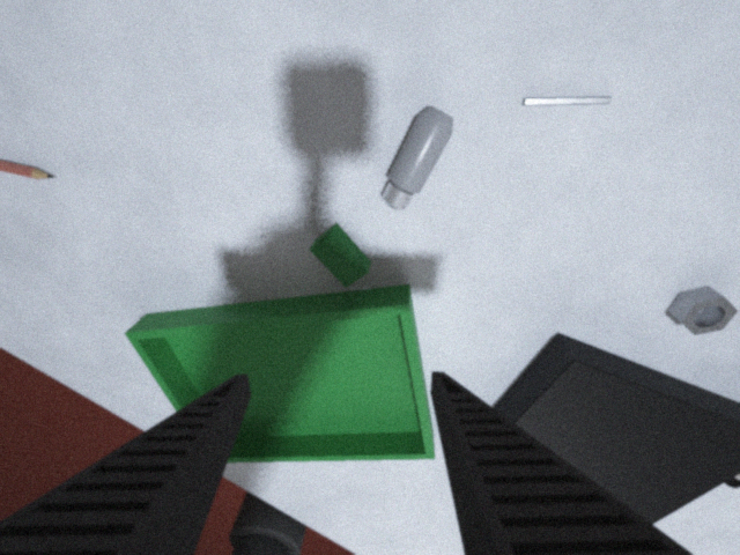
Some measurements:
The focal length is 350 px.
The camera is separated from the tray at pixel (303, 372) by 289 mm.
The camera is separated from the box at pixel (627, 426) by 244 mm.
The camera is separated from the block at pixel (341, 256) by 214 mm.
Subtracting the depth of the nut at pixel (705, 317) from that of pixel (10, 478) gives 1560 mm.
The camera sees pixel (463, 213) at a depth of 211 mm.
The distance from the camera to the plug at pixel (417, 156) is 178 mm.
From the camera's viewpoint, the closer of pixel (364, 427) and pixel (554, 1) is pixel (554, 1).
As for pixel (487, 264) and pixel (500, 361), the farther away is pixel (500, 361).
